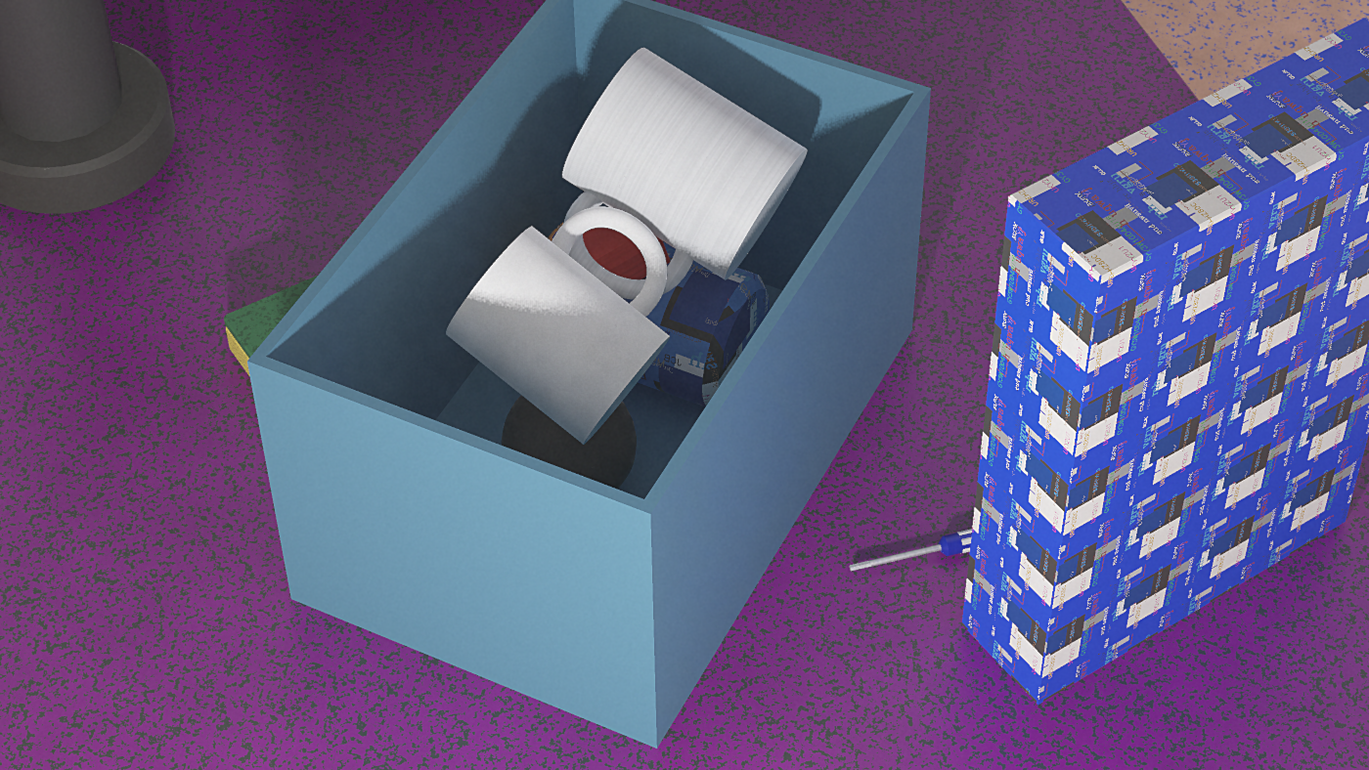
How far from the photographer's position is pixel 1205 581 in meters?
1.300

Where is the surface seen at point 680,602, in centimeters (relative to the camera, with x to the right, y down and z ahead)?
(-0.2, 9.8, 122.0)

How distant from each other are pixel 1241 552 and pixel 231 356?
0.532 metres

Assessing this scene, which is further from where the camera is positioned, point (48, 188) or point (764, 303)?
point (48, 188)

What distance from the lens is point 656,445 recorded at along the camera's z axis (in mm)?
1387

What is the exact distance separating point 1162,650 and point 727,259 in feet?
0.919

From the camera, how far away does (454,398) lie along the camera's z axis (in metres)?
1.410

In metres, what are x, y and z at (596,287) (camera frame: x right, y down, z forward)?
(-0.042, -0.046, 1.275)

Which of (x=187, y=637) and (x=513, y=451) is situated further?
(x=187, y=637)

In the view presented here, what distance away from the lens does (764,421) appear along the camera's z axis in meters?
1.247

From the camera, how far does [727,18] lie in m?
1.620

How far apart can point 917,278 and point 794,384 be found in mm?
220

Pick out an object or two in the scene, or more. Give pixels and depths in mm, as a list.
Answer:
- box [1175,367]: 1149 mm

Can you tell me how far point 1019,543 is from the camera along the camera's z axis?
1223 millimetres

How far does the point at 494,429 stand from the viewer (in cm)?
139.5

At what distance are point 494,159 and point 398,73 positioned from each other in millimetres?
251

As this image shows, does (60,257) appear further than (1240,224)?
Yes

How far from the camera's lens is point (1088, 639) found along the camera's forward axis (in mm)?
1265
